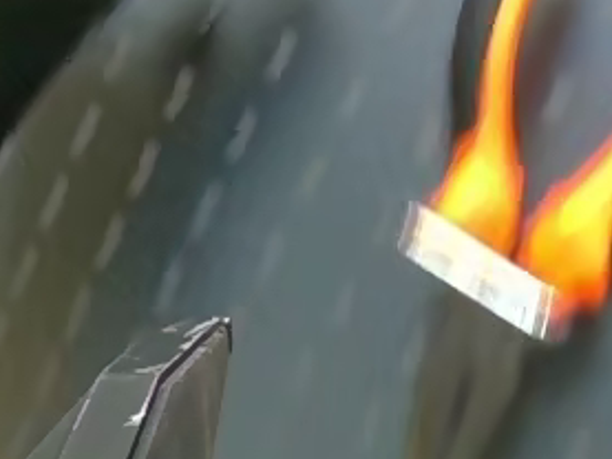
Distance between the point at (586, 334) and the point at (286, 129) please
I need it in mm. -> About 100mm.
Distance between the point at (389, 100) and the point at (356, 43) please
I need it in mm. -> About 19mm.
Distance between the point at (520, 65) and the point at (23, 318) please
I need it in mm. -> About 176mm.
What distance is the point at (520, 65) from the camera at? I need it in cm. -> About 22.0cm.
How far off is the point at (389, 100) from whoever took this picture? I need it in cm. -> About 23.5cm.
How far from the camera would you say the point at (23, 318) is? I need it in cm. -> About 29.1cm.
